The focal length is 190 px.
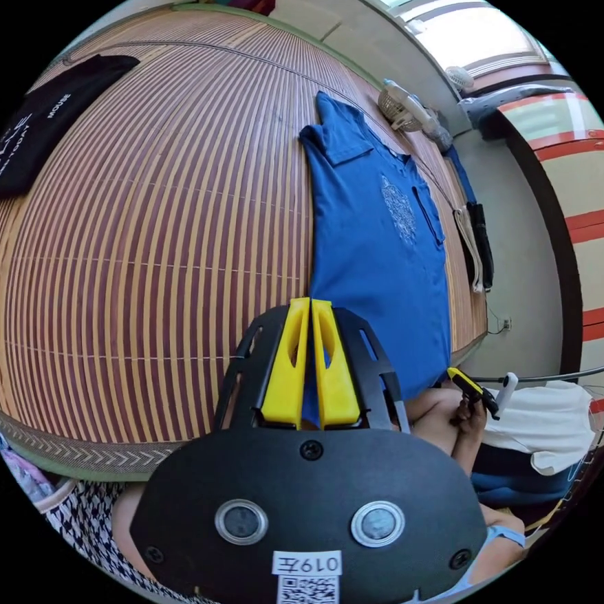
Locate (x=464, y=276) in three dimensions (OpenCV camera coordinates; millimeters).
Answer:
(931, -149, 873)

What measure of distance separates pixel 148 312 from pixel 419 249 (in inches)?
26.81

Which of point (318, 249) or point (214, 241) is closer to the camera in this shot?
point (214, 241)

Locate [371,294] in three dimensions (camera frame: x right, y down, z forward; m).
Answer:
(0.134, -0.016, 0.361)

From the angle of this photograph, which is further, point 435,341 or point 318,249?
point 435,341

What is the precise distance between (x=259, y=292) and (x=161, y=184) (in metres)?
0.20

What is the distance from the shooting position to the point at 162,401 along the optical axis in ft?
0.55

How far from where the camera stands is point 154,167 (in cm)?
17.3

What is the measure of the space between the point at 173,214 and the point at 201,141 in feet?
0.46

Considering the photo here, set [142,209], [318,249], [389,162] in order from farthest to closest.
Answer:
[389,162] → [318,249] → [142,209]

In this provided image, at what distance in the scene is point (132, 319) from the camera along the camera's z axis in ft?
0.52

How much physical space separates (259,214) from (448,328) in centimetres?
77.5

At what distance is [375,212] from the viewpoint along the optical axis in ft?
1.30

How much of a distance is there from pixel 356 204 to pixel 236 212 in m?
0.25

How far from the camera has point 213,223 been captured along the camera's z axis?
0.712 ft

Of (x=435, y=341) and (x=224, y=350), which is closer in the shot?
(x=224, y=350)

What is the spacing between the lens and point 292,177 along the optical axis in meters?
0.29

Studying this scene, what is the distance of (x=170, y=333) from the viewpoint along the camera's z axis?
18.3 centimetres

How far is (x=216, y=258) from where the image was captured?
0.22 m

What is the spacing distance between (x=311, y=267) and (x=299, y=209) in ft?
0.32

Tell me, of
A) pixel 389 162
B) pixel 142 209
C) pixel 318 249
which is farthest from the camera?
pixel 389 162

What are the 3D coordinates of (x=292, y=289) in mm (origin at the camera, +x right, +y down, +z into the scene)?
(-13, -17, 273)

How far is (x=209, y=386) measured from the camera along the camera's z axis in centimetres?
20.0
